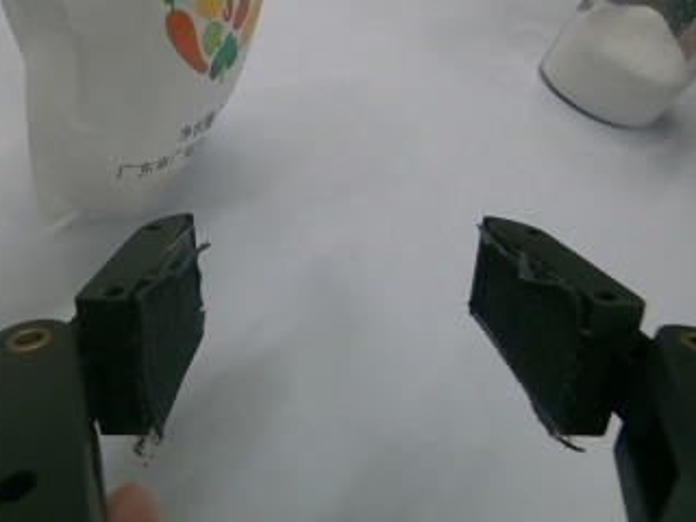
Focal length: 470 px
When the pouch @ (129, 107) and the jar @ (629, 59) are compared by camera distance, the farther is the jar.
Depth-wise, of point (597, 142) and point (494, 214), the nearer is point (494, 214).
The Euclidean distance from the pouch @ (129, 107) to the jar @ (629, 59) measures 27.6 centimeters.
